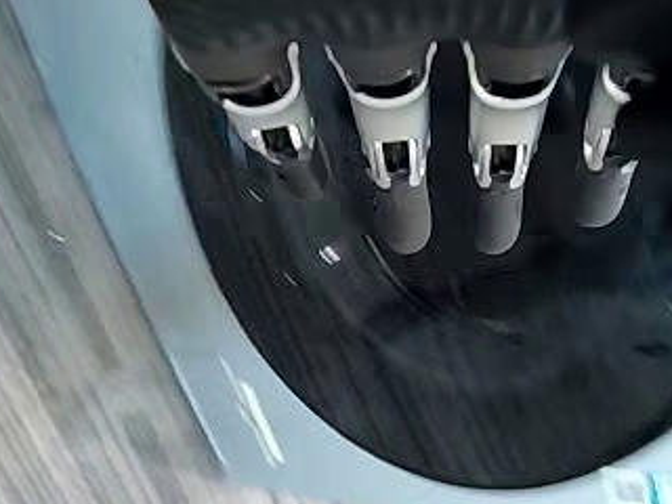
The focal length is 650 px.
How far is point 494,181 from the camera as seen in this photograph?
15.8 cm

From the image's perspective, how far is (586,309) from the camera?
1.317 feet

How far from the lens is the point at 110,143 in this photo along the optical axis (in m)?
0.63

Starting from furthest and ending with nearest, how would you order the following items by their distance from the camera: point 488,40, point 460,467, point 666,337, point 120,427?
point 120,427 → point 460,467 → point 666,337 → point 488,40

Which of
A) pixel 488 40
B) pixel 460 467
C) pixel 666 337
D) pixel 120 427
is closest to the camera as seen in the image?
pixel 488 40

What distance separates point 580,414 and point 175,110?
0.38 metres

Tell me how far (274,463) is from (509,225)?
21.22 inches

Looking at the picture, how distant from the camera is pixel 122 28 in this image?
57.2 centimetres

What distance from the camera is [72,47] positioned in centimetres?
61.9

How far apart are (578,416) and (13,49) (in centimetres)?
59.8

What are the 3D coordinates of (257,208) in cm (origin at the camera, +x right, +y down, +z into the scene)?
(-5.9, -3.1, 54.9)

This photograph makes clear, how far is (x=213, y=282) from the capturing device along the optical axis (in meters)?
0.60

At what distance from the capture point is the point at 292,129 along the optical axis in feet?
0.45

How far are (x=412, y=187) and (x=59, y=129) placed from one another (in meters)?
0.63

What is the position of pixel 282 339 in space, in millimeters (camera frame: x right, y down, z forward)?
(-45, 75, 576)

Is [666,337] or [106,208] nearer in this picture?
[666,337]

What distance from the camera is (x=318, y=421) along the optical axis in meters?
0.58

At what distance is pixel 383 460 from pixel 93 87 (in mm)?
388

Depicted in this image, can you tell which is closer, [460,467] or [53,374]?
[460,467]

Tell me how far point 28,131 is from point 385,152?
62.2 centimetres

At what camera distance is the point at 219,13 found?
80 millimetres

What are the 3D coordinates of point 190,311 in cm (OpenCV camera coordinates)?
(-13.2, 5.8, 64.1)

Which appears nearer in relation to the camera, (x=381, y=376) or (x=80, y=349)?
(x=381, y=376)
